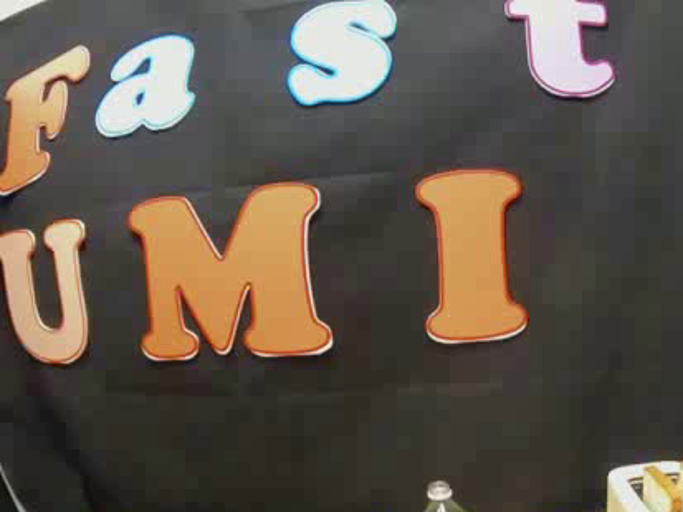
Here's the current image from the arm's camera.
estimated depth of point column 678, row 101:
0.81 m.
point column 379, row 241 distance to camera:
0.89 m.
measured depth of point column 341, row 124:
0.92 m.
measured depth of point column 108, row 443:
0.99 m.
point column 518, row 384 depth estimate:
0.84 m.
point column 90, row 197 behind point column 498, row 263 (depth):
0.15 m.
range point column 341, row 124 to point column 108, row 443:
0.86 m.
